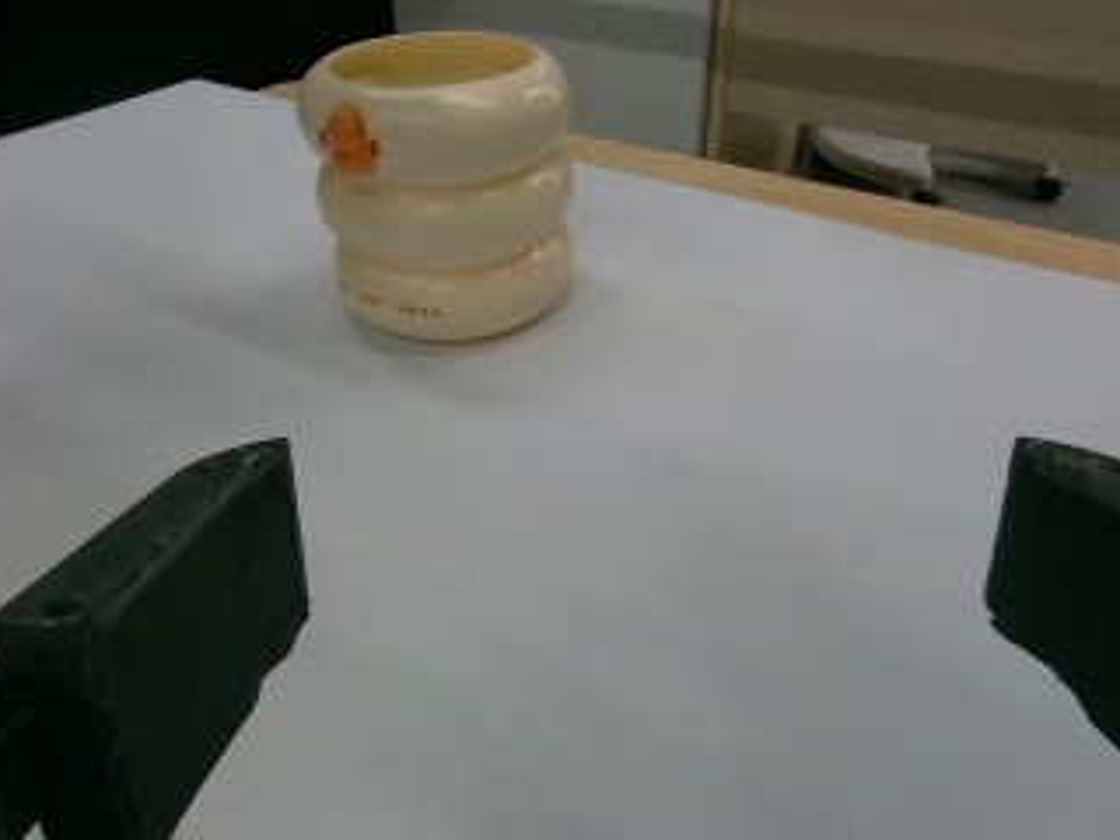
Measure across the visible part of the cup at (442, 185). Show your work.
Actual size ≈ 9.7 cm
Endpoints: (316, 190), (571, 180)
Apparent size = √((571 − 316)² + (190 − 180)²) = 255 px
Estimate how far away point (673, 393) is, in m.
0.288
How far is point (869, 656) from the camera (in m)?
0.200
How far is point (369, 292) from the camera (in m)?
0.299
